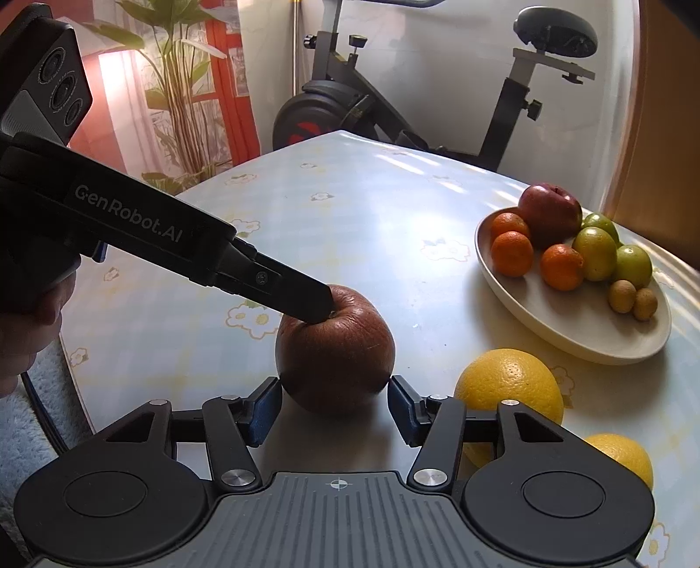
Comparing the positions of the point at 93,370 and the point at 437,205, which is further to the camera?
the point at 437,205

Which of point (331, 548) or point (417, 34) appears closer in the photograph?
point (331, 548)

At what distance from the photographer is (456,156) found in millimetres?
778

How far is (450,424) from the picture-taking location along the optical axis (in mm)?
79

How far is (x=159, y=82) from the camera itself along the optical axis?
53.6 cm

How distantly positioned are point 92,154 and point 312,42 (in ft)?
2.40

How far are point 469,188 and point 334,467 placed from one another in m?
0.37

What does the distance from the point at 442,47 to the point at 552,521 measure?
1.22 m

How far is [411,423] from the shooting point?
0.10 meters

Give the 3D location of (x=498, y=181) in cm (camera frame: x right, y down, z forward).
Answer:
(23.2, -17.5, 39.9)

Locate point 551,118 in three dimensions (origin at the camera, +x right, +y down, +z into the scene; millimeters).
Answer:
(675, -583, 728)

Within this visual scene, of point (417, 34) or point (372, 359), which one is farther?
point (417, 34)

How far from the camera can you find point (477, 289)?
239 millimetres

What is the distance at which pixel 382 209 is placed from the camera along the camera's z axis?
1.108 feet

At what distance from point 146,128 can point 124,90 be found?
0.381 feet

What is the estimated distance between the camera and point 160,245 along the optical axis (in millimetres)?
81

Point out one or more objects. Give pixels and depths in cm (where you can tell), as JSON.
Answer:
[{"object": "plant", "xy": [174, 88], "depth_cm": 57.3}, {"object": "wrinkled brown-red apple", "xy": [334, 349], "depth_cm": 11.9}, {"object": "cream oval bowl", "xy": [568, 331]}, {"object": "exercise bike", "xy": [350, 114], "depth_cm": 85.1}]

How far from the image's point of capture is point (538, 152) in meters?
0.83
